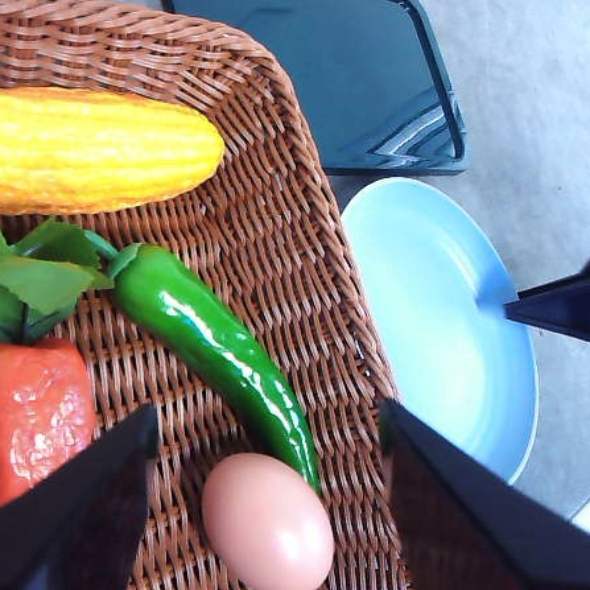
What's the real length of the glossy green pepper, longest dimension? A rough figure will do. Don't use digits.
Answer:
one hundred sixteen millimetres
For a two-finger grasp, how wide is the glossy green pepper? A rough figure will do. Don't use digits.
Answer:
twenty-seven millimetres
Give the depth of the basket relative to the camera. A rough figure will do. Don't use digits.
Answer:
two hundred ninety-two millimetres
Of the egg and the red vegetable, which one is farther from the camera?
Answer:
the egg
